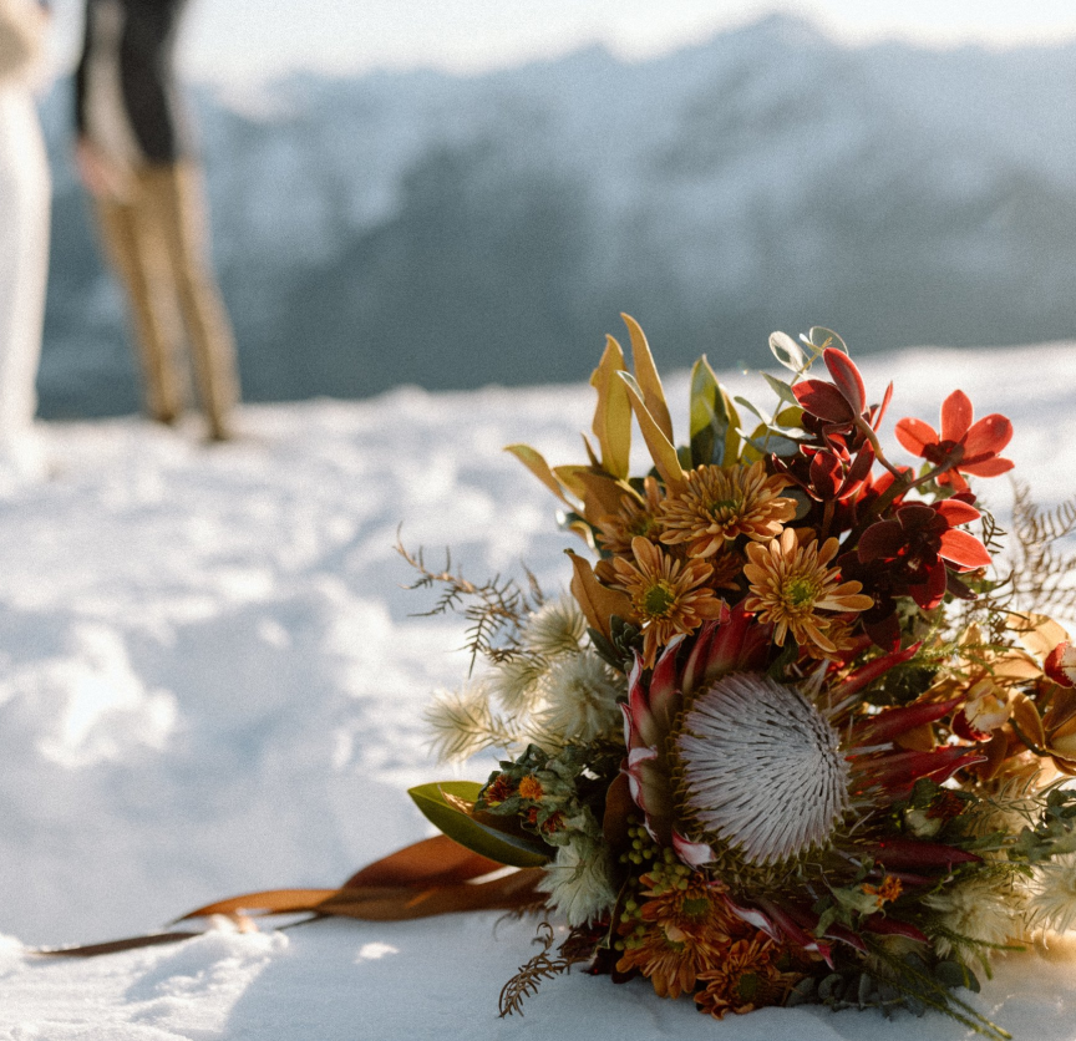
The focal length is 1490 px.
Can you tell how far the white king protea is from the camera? 69.9 cm.
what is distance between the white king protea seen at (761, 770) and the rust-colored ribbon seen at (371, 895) 30.9 cm.
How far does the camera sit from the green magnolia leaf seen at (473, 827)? 76.9 cm.
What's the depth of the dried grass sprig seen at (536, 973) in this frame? 73.4 cm.
